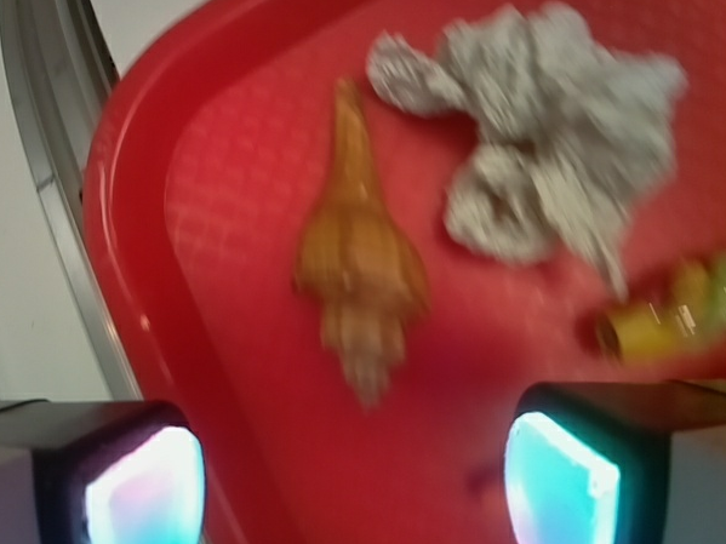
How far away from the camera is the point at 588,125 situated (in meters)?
0.09

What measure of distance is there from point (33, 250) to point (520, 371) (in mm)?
165

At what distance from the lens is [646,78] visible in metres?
0.09

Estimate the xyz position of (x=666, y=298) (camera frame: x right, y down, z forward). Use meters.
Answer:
(0.079, 0.007, 0.104)

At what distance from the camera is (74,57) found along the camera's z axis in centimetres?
12.9

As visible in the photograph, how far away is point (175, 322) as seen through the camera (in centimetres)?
11.3

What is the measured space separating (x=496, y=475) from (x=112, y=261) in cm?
12.4

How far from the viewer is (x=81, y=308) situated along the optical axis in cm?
12.5

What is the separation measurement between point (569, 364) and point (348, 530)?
0.08m

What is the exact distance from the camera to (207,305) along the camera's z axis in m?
0.12

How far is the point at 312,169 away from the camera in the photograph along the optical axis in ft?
0.40

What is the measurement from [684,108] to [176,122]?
152mm

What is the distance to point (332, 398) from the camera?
0.384 ft

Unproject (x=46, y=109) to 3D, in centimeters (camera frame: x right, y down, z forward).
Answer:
(-11.3, -5.9, 12.9)

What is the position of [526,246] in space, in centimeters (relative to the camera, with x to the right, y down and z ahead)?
(4.2, -0.7, 10.5)

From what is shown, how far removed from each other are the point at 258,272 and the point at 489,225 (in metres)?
0.07

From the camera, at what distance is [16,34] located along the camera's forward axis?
133 mm

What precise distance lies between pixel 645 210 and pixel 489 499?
93mm

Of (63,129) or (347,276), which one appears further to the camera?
(63,129)

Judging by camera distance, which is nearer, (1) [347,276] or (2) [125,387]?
(1) [347,276]
